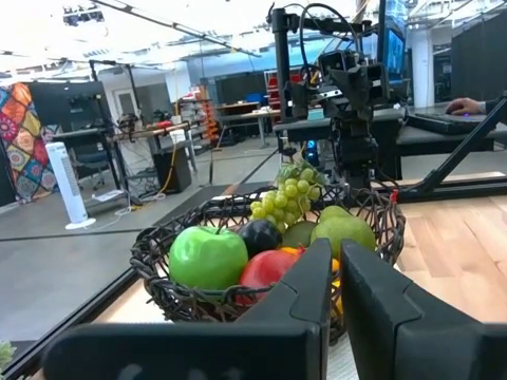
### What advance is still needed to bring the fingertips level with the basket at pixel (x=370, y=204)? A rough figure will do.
Roughly 11 in.

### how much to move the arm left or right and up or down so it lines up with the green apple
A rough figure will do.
4 in to the left, then 4 in down.

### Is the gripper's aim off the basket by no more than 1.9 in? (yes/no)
No.

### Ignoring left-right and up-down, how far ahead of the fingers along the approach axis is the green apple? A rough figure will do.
Roughly 6 in.

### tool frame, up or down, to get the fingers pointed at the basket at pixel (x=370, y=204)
Down.

